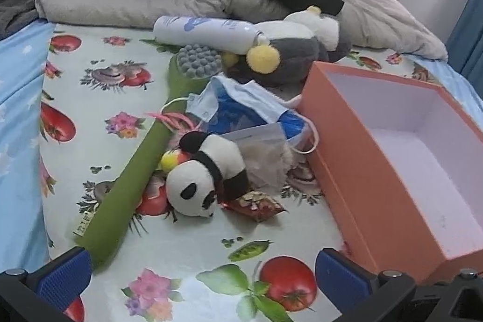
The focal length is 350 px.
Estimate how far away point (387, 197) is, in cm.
33.7
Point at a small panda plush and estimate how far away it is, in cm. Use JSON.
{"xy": [214, 170], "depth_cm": 38.7}
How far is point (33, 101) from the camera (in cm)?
48.0
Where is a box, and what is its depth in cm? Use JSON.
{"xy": [393, 203], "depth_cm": 32.7}
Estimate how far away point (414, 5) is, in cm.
181.7
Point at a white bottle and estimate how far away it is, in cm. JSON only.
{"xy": [224, 35], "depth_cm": 56.8}
